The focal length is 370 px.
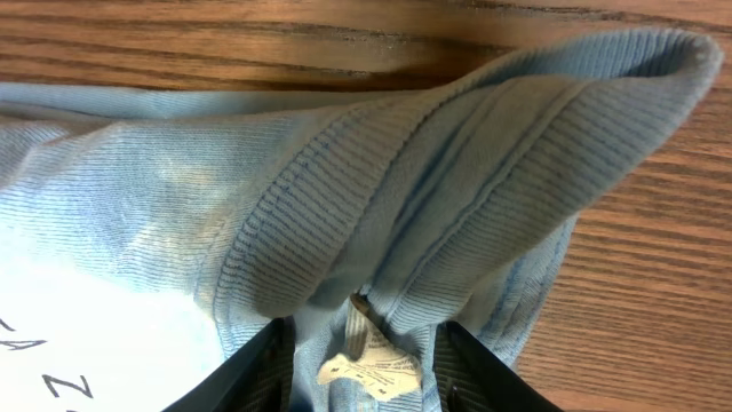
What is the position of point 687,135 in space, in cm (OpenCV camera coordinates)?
(8.4, -1.8, 9.4)

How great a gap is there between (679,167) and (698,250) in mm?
27

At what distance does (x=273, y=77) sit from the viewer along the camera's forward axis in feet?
0.358

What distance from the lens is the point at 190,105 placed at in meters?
0.109

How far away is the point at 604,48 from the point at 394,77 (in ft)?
0.162

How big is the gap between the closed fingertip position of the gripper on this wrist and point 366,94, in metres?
0.067

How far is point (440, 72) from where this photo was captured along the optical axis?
10.0 cm

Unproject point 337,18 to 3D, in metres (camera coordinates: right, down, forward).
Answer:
(-0.007, -0.050, 0.099)

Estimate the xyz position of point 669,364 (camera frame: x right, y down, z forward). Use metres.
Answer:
(0.104, 0.054, 0.124)

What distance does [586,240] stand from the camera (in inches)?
4.39

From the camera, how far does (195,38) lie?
0.109 m

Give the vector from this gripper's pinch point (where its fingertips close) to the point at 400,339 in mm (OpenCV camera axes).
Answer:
(10, 1, 2)

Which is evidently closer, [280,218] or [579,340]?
[280,218]

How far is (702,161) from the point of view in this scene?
0.315 feet

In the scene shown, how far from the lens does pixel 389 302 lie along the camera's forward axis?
0.293 ft

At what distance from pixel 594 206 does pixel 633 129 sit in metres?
0.055

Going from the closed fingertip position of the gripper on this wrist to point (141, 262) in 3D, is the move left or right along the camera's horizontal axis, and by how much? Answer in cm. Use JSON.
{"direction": "left", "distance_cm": 4.7}

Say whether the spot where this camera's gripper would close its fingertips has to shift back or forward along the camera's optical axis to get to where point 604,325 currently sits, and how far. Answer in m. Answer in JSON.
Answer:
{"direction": "forward", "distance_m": 0.028}

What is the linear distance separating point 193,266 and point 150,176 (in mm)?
22

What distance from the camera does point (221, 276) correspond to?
0.077m

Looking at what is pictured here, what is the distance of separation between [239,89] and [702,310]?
0.158m

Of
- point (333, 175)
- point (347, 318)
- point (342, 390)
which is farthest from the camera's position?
point (342, 390)

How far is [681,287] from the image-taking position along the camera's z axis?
112 mm

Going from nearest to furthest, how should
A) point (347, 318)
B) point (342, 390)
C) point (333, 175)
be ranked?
point (333, 175), point (347, 318), point (342, 390)

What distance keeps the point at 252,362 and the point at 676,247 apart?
11.9 cm

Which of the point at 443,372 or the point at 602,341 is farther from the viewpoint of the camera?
the point at 602,341

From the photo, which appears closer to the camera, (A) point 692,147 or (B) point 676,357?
(A) point 692,147
